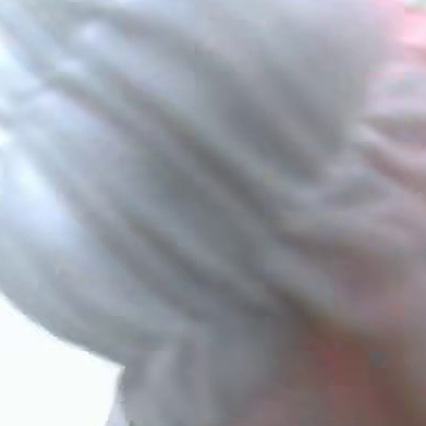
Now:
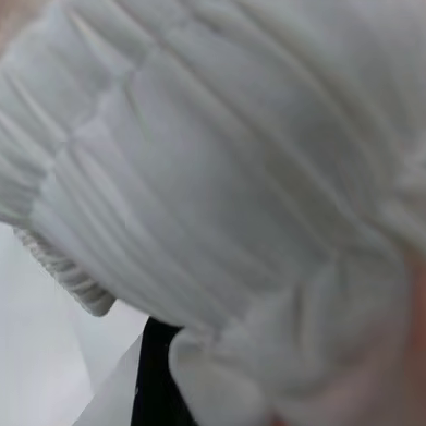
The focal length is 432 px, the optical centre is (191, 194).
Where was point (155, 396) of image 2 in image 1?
on the gripper
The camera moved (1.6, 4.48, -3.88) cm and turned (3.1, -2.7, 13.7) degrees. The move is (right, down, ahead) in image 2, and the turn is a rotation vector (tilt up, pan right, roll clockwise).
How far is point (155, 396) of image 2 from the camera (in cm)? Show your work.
Match in image 1: it moves with the camera, so can't triangulate
Depth ≈ 6.7 cm
